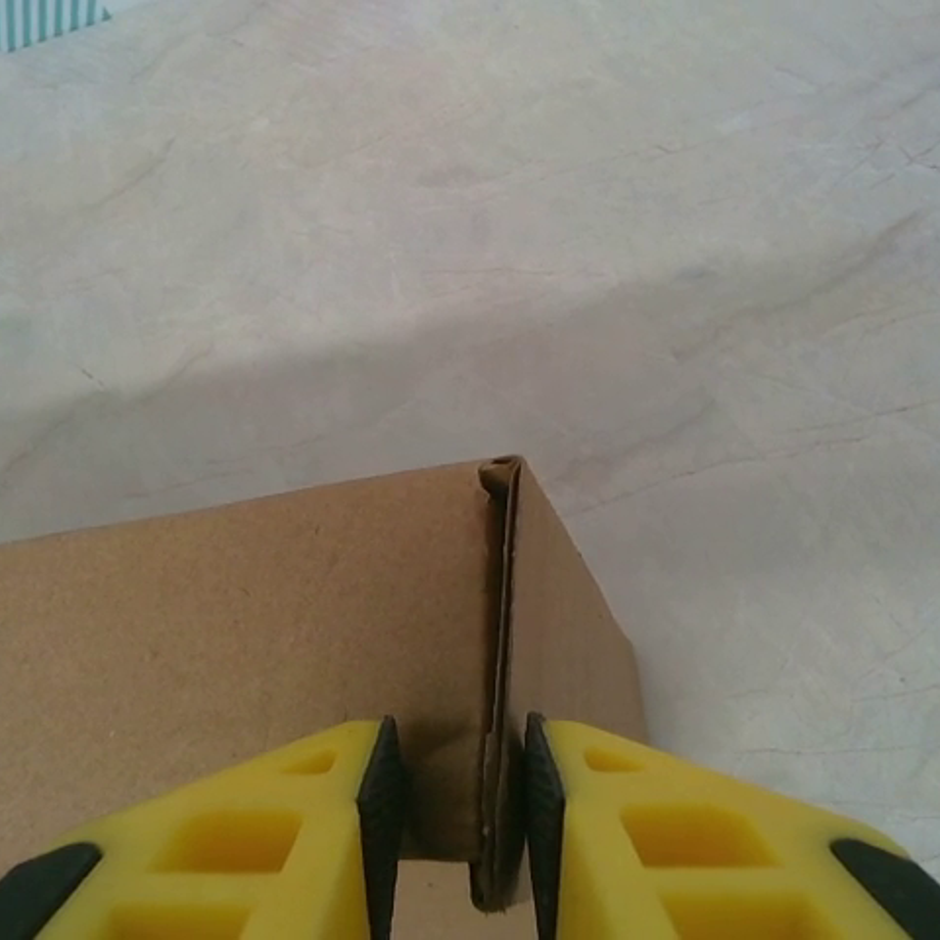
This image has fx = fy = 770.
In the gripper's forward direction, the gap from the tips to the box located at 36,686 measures 1.9 cm.
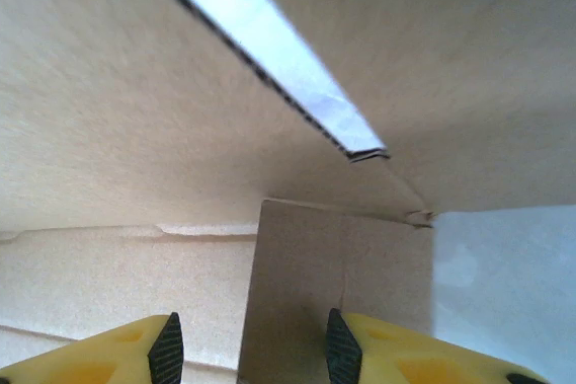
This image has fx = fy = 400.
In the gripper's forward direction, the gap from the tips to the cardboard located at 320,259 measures 1.4 cm.
